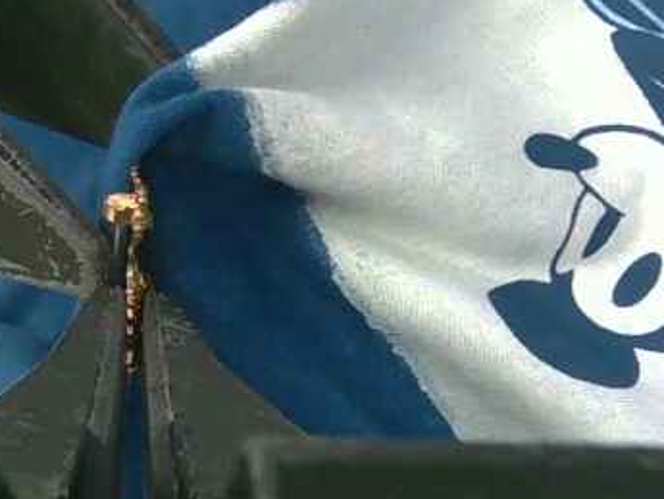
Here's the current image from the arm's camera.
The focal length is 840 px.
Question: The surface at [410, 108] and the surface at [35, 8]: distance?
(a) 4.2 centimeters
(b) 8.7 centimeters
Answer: b

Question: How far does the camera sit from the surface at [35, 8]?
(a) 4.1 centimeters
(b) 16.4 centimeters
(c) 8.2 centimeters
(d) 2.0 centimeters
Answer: b

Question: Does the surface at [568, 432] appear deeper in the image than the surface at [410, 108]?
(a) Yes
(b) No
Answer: b

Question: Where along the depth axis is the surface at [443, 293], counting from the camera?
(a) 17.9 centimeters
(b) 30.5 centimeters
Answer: a

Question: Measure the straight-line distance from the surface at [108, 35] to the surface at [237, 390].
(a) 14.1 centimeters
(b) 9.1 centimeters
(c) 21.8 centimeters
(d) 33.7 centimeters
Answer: b

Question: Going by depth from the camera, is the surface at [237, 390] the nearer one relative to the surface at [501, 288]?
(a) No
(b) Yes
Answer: b

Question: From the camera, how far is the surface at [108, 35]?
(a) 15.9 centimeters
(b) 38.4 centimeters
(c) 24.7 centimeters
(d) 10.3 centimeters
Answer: a

